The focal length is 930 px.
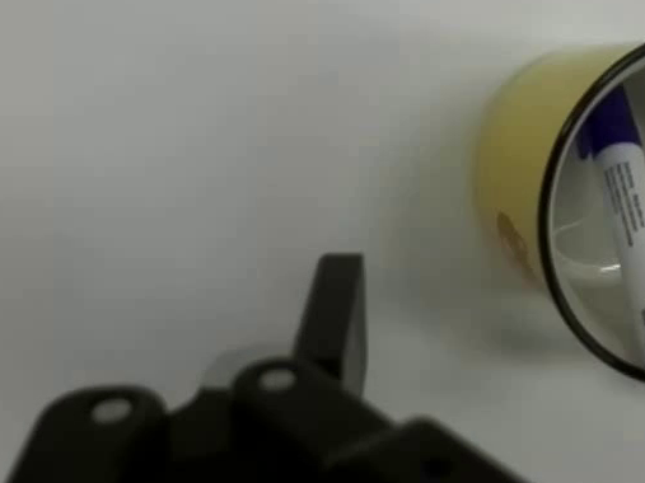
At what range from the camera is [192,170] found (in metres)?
0.298

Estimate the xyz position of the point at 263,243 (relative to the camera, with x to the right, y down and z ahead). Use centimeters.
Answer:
(-1.8, 0.0, 30.5)

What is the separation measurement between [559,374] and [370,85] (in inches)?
4.78

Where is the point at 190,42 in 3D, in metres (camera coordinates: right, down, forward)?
(-0.040, -0.061, 0.289)

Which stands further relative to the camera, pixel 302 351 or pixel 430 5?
pixel 430 5

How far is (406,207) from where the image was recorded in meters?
0.307

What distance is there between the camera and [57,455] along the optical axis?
0.348ft

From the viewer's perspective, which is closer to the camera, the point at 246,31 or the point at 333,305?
the point at 333,305

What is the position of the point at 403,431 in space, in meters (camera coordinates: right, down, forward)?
(0.009, 0.020, 0.099)

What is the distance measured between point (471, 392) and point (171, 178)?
12.4 centimetres

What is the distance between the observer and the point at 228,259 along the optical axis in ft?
1.000

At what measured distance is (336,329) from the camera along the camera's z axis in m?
0.132

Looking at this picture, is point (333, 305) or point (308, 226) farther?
point (308, 226)

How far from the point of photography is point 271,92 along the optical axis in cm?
29.5

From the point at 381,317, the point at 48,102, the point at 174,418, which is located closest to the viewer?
the point at 174,418

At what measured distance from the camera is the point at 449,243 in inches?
12.24

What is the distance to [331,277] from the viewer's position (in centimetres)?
14.9

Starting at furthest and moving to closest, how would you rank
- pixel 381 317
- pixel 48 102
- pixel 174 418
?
1. pixel 381 317
2. pixel 48 102
3. pixel 174 418

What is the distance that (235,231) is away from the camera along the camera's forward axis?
11.93 inches

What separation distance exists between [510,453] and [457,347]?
45mm

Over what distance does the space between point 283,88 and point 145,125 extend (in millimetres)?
43

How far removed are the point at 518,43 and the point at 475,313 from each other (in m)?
0.092

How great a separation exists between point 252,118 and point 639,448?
182 millimetres
